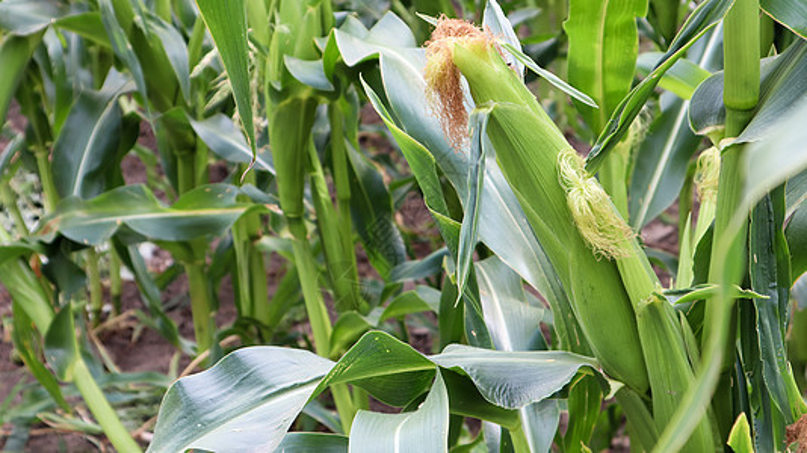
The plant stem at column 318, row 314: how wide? roughly 0.7 inches
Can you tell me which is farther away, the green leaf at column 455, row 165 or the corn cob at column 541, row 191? the green leaf
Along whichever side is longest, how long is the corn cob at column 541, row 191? roughly 10.0 inches
